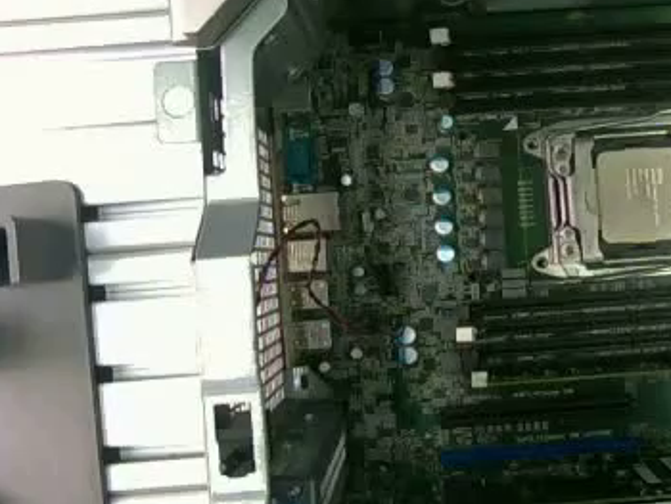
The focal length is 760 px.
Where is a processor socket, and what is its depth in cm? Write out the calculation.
Location: (639, 194)
Edges: (630, 122), (640, 271)
Span in pixels = sqrt((640 - 630)^2 + (271 - 122)^2) = 149 px
Real span: about 7.0 cm
Distance from the camera = focal length * real span / span in pixels = 760 * 7.0 / 149 = 35.7 cm
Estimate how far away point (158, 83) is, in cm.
22.2
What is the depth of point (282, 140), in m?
0.346
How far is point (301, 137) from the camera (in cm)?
35.4
